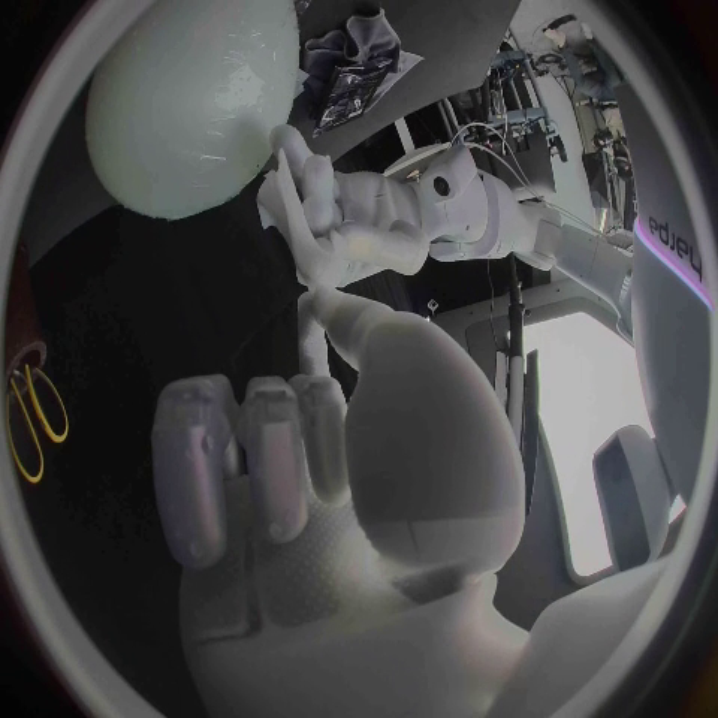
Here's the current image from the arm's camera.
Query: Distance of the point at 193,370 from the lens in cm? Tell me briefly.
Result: Maybe 45.3 cm.
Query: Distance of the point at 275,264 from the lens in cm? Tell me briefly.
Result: Maybe 74.3 cm.
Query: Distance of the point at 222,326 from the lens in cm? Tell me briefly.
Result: Maybe 54.0 cm.
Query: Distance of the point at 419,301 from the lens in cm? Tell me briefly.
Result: Maybe 276.8 cm.
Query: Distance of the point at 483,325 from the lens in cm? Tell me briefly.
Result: Maybe 222.8 cm.
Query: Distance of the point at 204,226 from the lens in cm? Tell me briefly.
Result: Maybe 47.8 cm.
